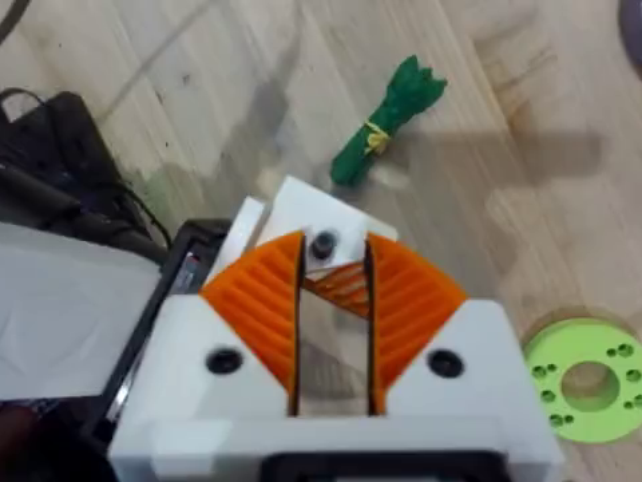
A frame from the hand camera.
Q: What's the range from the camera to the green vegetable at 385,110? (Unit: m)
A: It's about 0.338m away.
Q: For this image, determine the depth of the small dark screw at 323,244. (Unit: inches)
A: The small dark screw at 323,244 sits about 7.9in away.
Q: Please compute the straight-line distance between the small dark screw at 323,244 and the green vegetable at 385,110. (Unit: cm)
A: Looks like 17.1cm.
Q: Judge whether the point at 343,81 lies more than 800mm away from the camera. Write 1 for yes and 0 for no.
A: 0
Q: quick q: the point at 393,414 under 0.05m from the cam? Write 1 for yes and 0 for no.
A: 0
